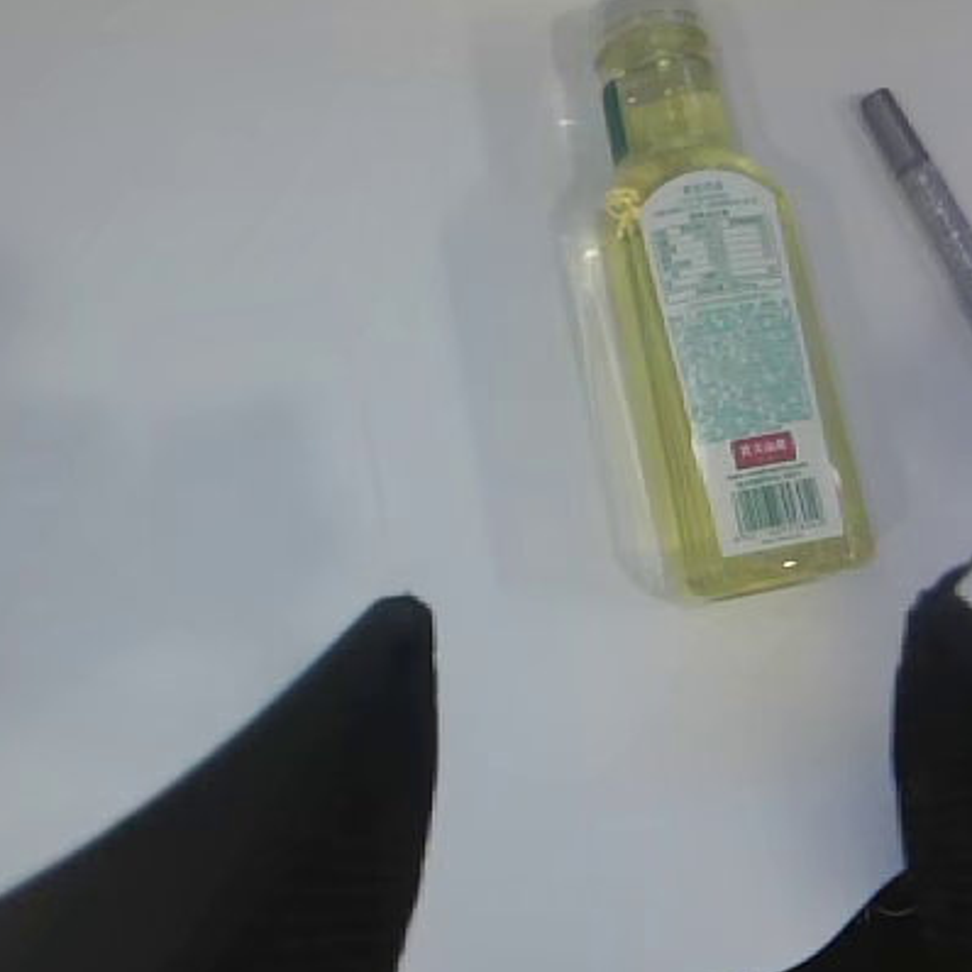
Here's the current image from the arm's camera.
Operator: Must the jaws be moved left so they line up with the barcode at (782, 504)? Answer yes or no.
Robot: no
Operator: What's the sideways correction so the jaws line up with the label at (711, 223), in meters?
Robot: right by 0.016 m
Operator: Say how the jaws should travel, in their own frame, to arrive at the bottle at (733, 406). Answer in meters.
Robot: right by 0.022 m, then down by 0.066 m, then forward by 0.222 m
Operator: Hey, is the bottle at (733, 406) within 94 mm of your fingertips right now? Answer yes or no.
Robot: no
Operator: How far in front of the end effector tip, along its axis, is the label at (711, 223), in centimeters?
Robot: approx. 25.6 cm
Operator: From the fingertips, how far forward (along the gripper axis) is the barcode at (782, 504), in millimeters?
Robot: approx. 207 mm
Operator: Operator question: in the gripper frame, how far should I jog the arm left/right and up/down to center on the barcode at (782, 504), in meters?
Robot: right by 0.035 m, then down by 0.090 m
